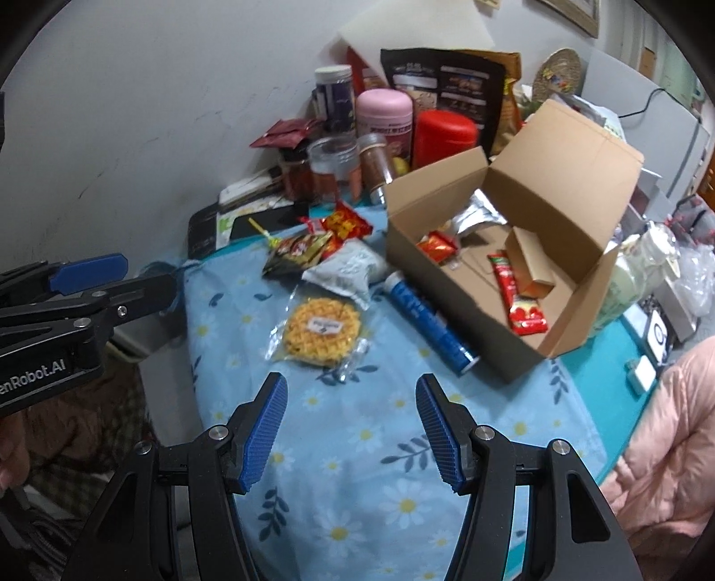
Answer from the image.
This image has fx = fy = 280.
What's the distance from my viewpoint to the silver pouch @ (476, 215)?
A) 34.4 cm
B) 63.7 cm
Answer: A
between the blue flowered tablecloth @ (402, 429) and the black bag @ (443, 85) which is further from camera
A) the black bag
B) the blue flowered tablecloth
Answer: A
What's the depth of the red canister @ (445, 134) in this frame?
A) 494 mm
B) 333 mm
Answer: B
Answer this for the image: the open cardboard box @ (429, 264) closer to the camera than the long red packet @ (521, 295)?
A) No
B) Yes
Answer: B
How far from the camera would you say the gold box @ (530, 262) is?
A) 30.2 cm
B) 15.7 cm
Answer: A
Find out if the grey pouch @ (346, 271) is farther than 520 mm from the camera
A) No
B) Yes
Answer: A
